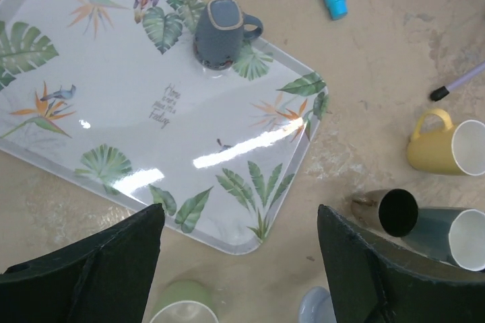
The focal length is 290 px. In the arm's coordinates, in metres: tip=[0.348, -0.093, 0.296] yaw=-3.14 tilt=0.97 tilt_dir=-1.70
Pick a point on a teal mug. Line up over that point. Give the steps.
Teal mug: pixel (467, 237)
Where the gripper would land: (210, 201)
Offset right in the picture: about 0.371 m
Offset up in the picture: about -0.051 m
Picture right, in the arm's axes = (cos(yaw), sin(yaw)) = (cos(-3.14), sin(-3.14)) = (-1.000, -0.002)
Picture up, in the arm's axes = (-sin(yaw), cos(yaw)) = (0.002, -1.000)
Move = offset right * picture right + offset up * picture up = 0.371 * (-1.000, -0.002) + (-0.051) * (0.002, -1.000) = (-0.371, 0.050) m
Target = tip + move = (0.348, -0.093) + (-0.371, 0.050) = (-0.023, -0.043) m
Length of the move = sqrt((-0.371)^2 + 0.050^2) = 0.374 m
Lined up before the move (within 0.02 m)? 0.374 >= 0.02, so no
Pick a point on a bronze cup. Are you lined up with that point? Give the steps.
Bronze cup: pixel (386, 211)
Where the gripper would land: (210, 201)
Offset right in the picture: about 0.270 m
Offset up in the picture: about -0.014 m
Picture right, in the arm's axes = (cos(yaw), sin(yaw)) = (cos(-3.14), sin(-3.14)) = (-1.000, -0.002)
Picture up, in the arm's axes = (-sin(yaw), cos(yaw)) = (0.002, -1.000)
Move = offset right * picture right + offset up * picture up = 0.270 * (-1.000, -0.002) + (-0.014) * (0.002, -1.000) = (-0.270, 0.013) m
Target = tip + move = (0.348, -0.093) + (-0.270, 0.013) = (0.078, -0.080) m
Length of the move = sqrt((-0.270)^2 + 0.013^2) = 0.270 m
Lined up (within 0.02 m)? 0.270 >= 0.02, so no
